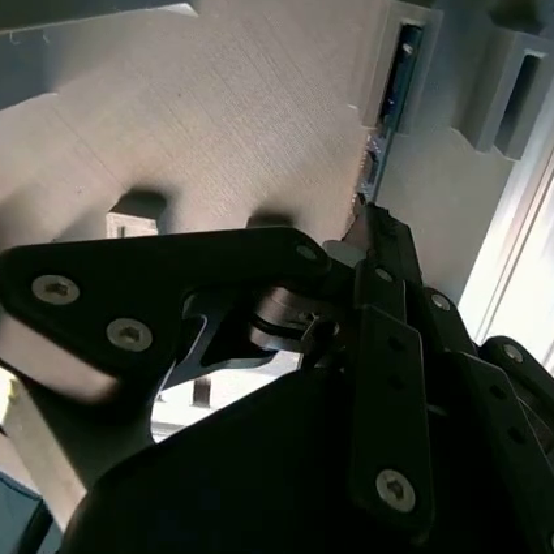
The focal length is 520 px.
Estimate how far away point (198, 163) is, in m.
0.182
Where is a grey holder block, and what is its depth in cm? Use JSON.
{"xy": [509, 87], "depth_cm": 14.7}
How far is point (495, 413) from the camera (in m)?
0.089
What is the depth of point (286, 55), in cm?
16.4
